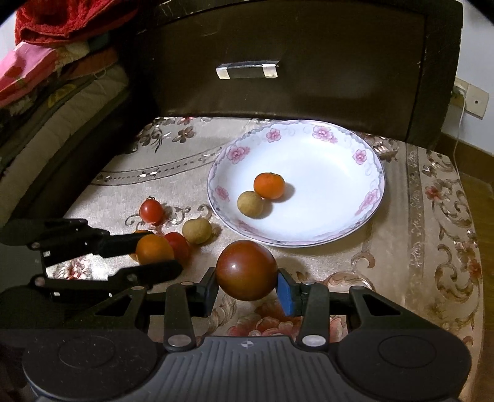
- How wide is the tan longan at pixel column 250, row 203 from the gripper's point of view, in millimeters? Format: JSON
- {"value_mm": 27}
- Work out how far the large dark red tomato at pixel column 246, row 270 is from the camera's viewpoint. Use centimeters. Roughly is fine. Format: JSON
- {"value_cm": 13}
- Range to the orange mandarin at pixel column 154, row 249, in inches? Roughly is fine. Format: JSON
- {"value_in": 6}
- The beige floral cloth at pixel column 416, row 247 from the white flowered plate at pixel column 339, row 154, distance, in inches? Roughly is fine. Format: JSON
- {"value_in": 5}
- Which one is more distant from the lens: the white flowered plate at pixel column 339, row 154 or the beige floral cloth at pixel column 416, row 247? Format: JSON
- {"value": "white flowered plate"}
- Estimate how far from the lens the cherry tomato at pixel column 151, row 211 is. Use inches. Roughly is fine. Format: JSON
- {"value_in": 10}
